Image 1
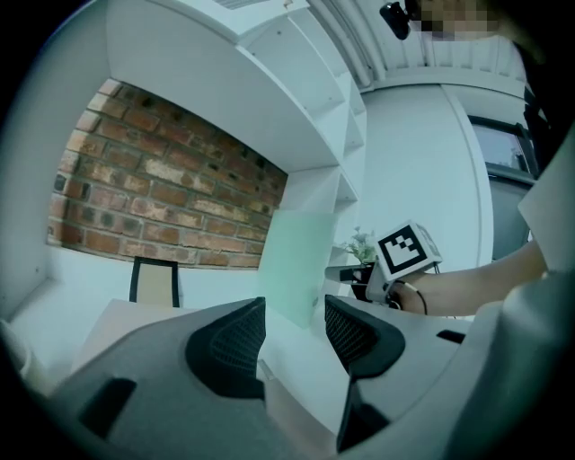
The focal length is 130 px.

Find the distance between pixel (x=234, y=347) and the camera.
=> I'd say 0.066 m.
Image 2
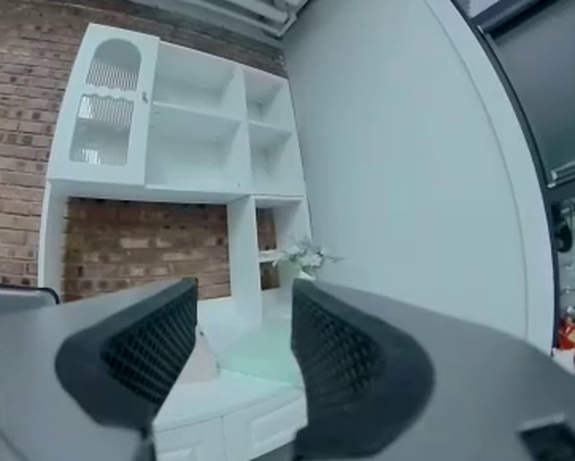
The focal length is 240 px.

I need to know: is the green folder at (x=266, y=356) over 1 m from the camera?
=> no
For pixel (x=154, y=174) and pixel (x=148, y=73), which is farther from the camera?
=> It's pixel (x=154, y=174).
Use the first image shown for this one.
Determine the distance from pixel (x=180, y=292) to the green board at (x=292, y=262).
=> They're about 0.335 m apart.
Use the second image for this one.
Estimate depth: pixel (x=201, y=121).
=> Around 0.875 m.
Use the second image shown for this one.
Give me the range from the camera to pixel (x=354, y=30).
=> 1.087 m, roughly.
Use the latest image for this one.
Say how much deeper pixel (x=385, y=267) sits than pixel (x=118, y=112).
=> Just about 0.564 m.
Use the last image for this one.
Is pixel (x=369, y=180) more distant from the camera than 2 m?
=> no
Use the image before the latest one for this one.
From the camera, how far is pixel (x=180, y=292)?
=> About 0.294 m from the camera.
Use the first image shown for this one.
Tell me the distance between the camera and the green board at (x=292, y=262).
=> It's 0.392 m away.
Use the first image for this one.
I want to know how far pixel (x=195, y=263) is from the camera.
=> 0.390 m.
